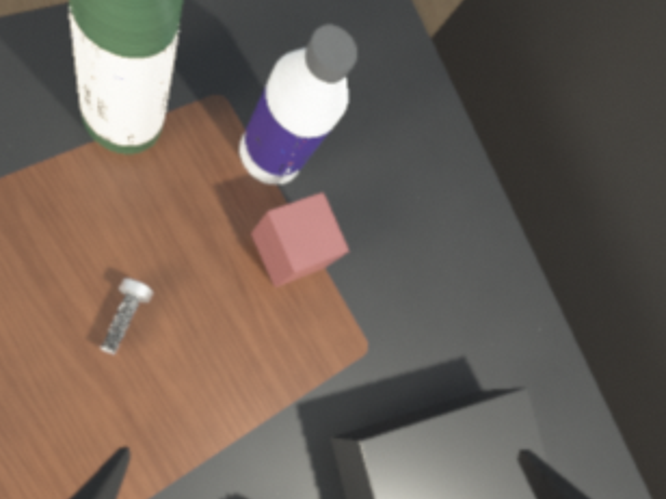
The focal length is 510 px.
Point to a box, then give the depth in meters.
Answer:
(444,497), 0.365 meters

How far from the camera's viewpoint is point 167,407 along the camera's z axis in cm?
35.5

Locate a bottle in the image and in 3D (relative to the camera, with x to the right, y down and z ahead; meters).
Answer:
(124, 5), at (-0.110, -0.119, 0.279)

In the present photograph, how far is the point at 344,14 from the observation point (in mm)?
534

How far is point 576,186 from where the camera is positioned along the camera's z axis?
2.617 ft

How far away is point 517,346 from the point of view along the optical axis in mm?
504

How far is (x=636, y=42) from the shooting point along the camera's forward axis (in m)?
0.69

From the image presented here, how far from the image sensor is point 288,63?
360 millimetres

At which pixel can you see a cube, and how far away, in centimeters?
(299, 238), 38.8 centimeters

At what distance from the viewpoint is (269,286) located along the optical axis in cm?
41.8

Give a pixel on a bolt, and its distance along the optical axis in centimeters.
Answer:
(126,312), 35.0 centimeters
